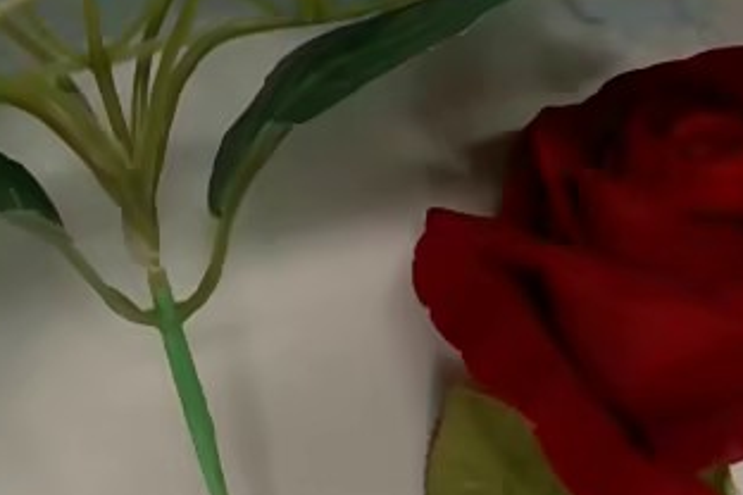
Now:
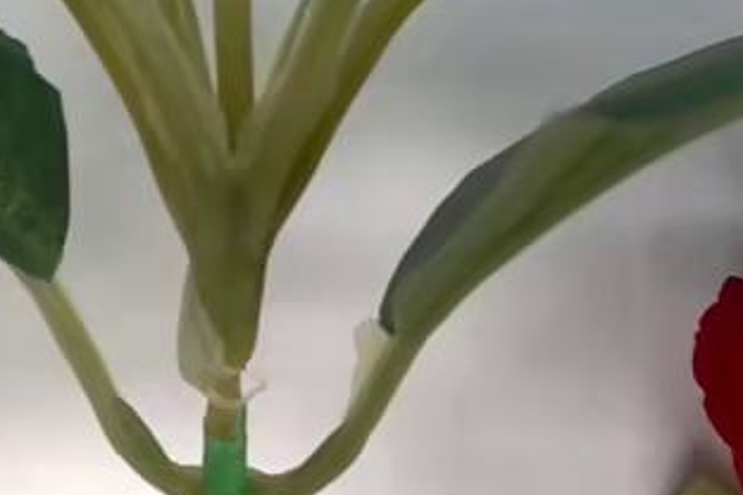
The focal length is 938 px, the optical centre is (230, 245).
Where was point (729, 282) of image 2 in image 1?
[431, 212]
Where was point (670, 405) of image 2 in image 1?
[416, 332]
